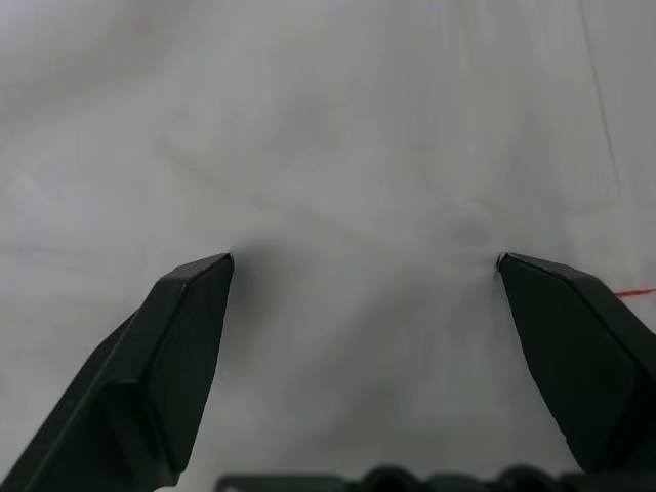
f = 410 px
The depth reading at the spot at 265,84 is 10.4 cm.
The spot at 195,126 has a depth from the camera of 10.5 cm.
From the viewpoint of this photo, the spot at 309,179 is 10.3 cm away.
